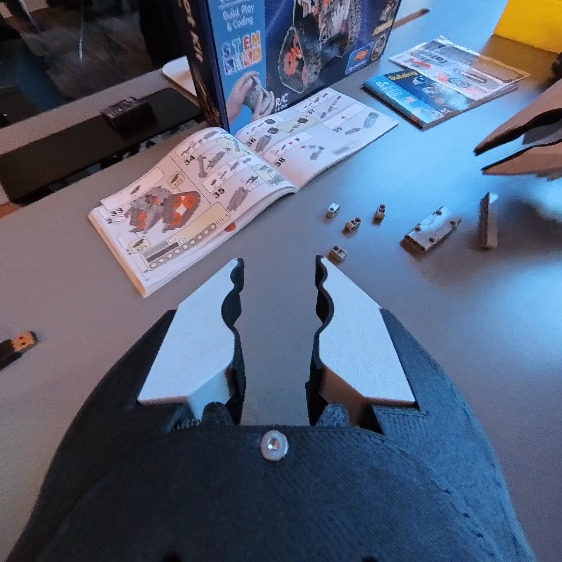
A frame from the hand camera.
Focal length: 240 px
Find the distance between the closed blue booklet at [426, 97] and the open instruction booklet at [212, 197]. Answer in centimeters. Tell me briefly. Answer: 33.4 centimetres or so.
In this picture, how far from the camera is the surface at [382, 246] (centimeters)? Tell me briefly. Answer: The depth is 22.3 centimetres.
Figure out whether the grey table at [462, 328] or the long grey beam at [488, 223] is nearer the camera. Tell me briefly. Answer: Going with the grey table.
What's nearer the camera in this picture, the open instruction booklet at [212, 197] or the closed blue booklet at [426, 97]? Tell me briefly. Answer: The open instruction booklet is nearer the lens.
The surface at [186, 90] or the tall blue box at [289, 61], farther from camera? Tell me briefly. Answer: the surface at [186, 90]
